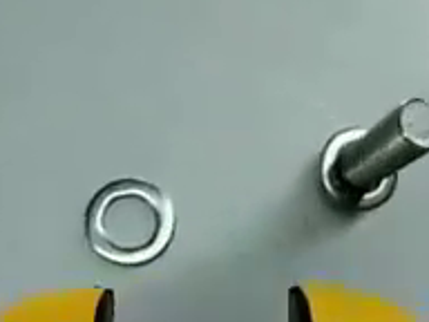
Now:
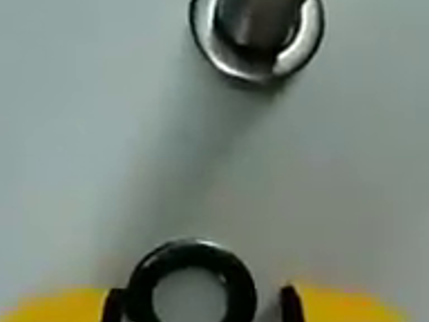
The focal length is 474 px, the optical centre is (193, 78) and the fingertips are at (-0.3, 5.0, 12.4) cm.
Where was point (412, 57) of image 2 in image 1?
out of view
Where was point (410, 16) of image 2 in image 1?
out of view
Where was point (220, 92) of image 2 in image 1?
[318, 202]
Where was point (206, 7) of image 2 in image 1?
[332, 151]
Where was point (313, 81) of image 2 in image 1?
[380, 217]
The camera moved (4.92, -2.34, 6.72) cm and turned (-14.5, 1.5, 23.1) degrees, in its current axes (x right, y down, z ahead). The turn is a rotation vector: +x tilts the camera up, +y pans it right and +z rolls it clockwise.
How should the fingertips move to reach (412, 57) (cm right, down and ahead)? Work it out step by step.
In image 1: out of view, so can't triangulate
Depth ~ 13.8 cm
Right of the camera ~ 6.9 cm
Down from the camera ~ -0.7 cm
Offset = (right, down, depth) - fingertips = (6.9, -0.7, 13.8) - (-0.3, 5.0, 12.4) = (7.2, -5.7, 1.4) cm
Between the fingers? no
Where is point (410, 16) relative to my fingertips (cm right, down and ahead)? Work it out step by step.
In image 1: out of view, so can't triangulate
Depth ~ 14.1 cm
Right of the camera ~ 7.0 cm
Down from the camera ~ -2.0 cm
Offset = (right, down, depth) - fingertips = (7.0, -2.0, 14.1) - (-0.3, 5.0, 12.4) = (7.3, -7.0, 1.7) cm
Between the fingers? no
